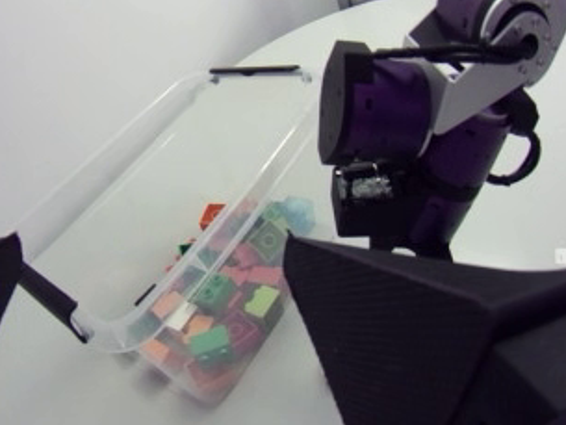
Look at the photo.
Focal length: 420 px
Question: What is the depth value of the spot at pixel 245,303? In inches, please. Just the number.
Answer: 12.8

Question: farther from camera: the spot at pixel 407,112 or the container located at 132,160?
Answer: container located at 132,160

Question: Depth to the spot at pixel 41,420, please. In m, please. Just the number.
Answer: 0.350

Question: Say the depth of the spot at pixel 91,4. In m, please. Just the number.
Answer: 0.570

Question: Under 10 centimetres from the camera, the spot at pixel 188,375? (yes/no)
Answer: no

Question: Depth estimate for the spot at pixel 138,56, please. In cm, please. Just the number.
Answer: 67.4

